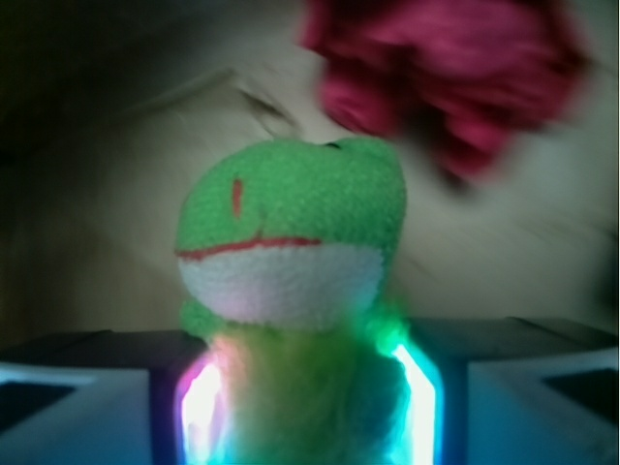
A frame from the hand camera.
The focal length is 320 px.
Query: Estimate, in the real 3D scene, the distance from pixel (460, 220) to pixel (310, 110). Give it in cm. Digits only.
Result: 5.9
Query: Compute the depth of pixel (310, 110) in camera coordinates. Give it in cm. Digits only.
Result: 10.4
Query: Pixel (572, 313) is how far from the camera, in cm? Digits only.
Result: 8.8
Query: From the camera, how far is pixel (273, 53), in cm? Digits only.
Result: 10.6
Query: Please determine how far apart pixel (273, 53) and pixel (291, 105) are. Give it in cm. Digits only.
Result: 2.0
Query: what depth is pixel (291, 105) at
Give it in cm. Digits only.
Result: 10.5
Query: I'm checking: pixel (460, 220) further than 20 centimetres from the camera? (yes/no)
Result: No.
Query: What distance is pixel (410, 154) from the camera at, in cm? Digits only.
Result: 9.8
